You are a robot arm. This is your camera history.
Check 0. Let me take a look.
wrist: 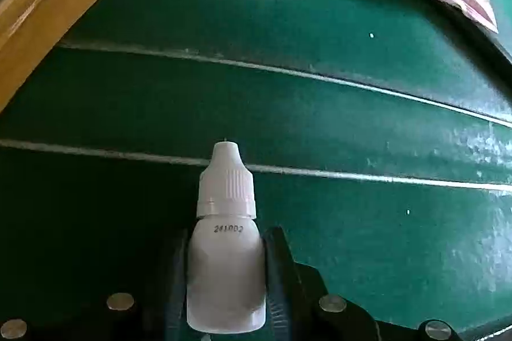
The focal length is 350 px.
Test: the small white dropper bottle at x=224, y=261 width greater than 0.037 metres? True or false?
False.
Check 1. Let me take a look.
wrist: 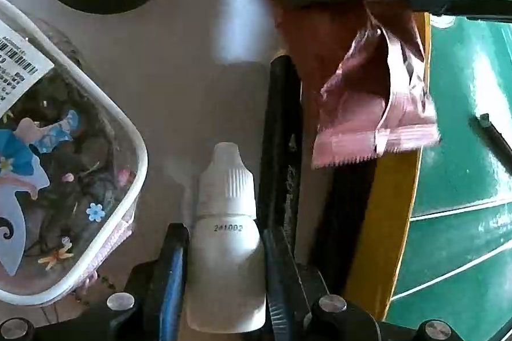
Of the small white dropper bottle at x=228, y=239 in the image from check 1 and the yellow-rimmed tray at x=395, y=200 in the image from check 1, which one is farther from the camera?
The yellow-rimmed tray.
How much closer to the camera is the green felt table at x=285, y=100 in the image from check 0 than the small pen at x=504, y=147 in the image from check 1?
0.134 metres.
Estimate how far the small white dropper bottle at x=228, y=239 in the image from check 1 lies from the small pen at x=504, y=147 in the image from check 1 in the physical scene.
Approx. 0.342 metres.
